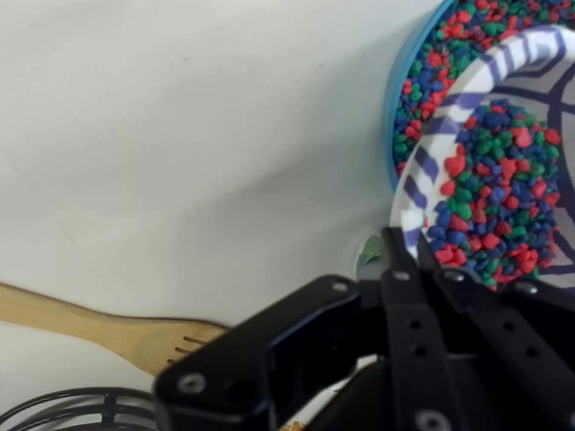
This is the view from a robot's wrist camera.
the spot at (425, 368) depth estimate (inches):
3.2
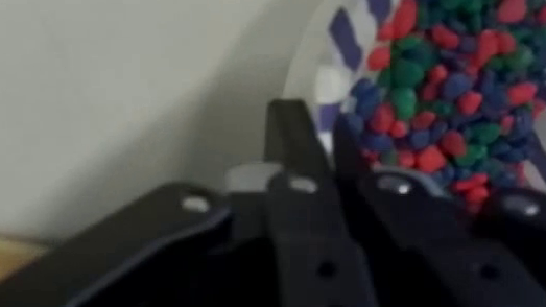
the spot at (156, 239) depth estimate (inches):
4.4
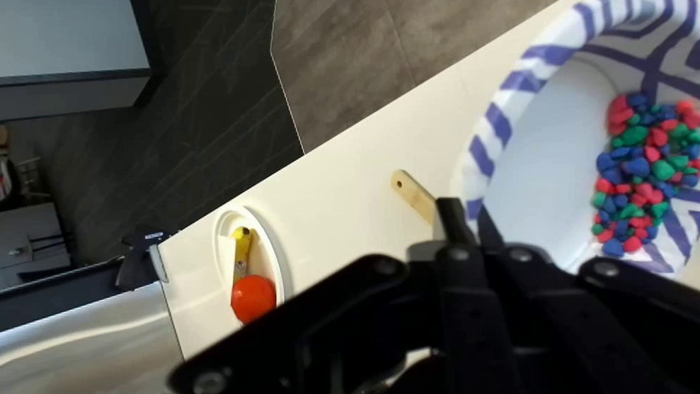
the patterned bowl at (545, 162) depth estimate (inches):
8.0
